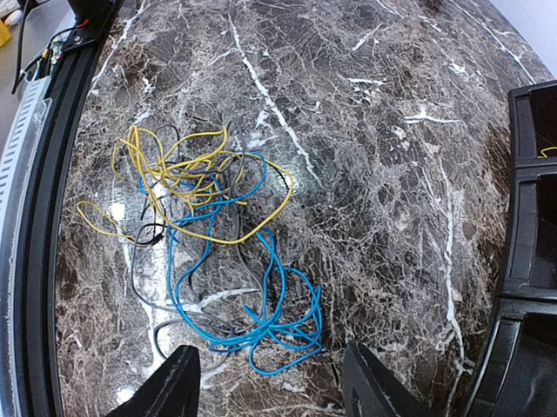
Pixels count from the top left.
> Is the surface at (x=326, y=157) more than 20 centimeters from where the picture was taken? Reply YES or NO.
YES
> From the viewpoint of this shot, is the surface at (x=76, y=52) under 50 centimeters away? Reply YES or NO.
YES
> What distance is there between the surface at (x=291, y=317) and the surface at (x=275, y=301)? Tell me briefly.
It comes to 1.6 centimeters.
> closest to cam between the surface at (x=391, y=248) and the surface at (x=452, y=16)? Tell me briefly.
Closer: the surface at (x=391, y=248)
> Checking: how far is the surface at (x=296, y=18) from my camera right now? Tell me briefly.
I'd say 33.0 centimeters.
